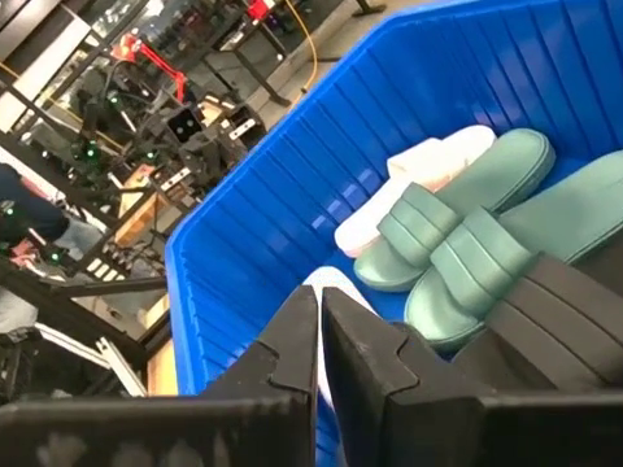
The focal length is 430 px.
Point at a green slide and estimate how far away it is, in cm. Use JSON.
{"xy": [504, 175], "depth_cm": 47.1}
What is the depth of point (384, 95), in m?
0.594
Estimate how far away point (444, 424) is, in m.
0.046
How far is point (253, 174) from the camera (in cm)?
58.1
